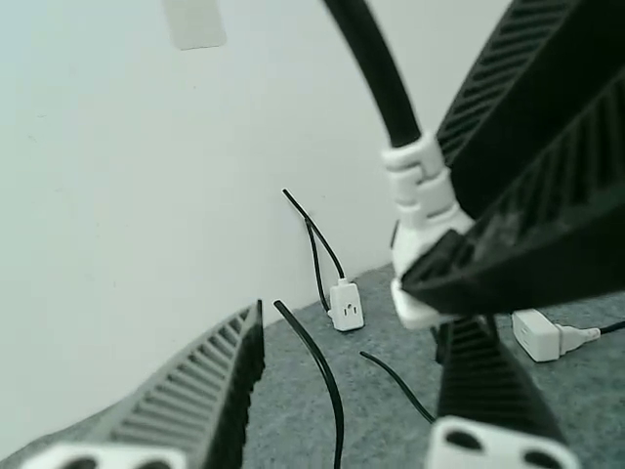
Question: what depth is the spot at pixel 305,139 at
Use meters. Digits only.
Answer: 0.544

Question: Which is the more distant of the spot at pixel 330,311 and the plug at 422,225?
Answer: spot at pixel 330,311

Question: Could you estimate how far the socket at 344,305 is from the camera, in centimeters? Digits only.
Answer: 49.5

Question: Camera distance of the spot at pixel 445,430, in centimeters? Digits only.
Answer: 7.9

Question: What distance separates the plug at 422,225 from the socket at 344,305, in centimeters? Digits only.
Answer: 41.4

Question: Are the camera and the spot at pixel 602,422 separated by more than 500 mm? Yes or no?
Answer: No.

